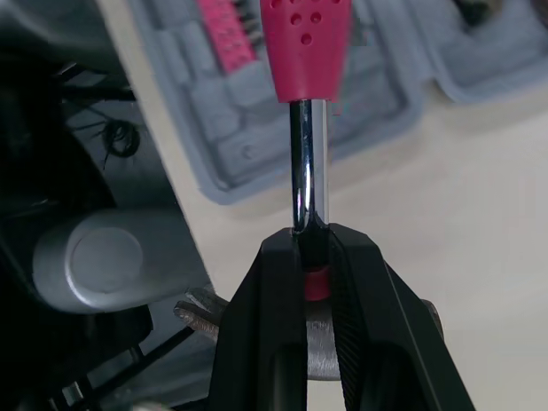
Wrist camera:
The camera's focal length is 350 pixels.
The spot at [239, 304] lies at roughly 0.068m from the camera.
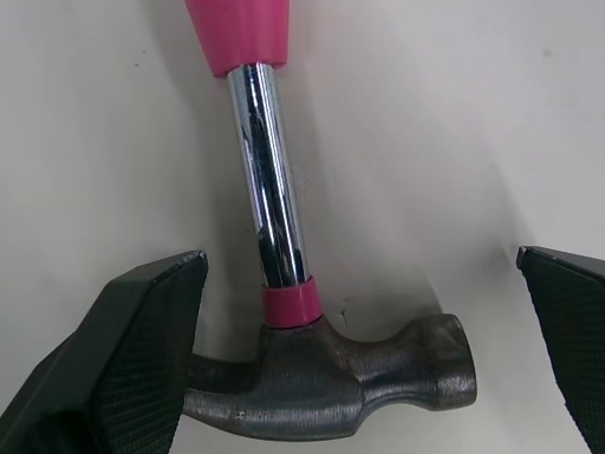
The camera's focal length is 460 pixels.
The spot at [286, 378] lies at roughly 0.090m from the camera.
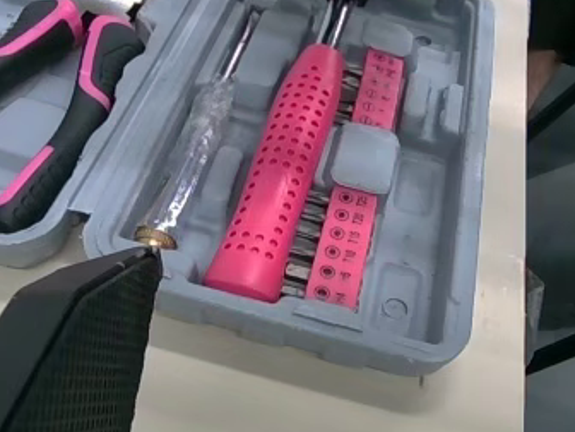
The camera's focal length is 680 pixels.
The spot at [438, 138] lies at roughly 0.258m from the camera.
